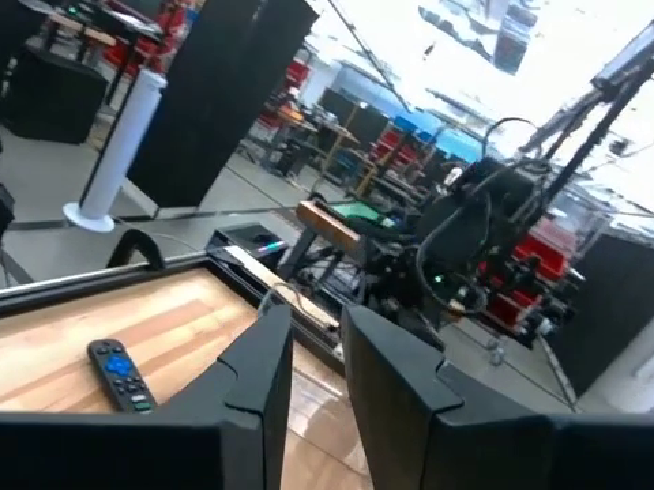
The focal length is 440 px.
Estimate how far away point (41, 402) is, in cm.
41.1
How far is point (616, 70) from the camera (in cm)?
212.8
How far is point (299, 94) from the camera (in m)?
5.229
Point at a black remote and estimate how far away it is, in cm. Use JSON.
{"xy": [120, 376], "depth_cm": 46.2}
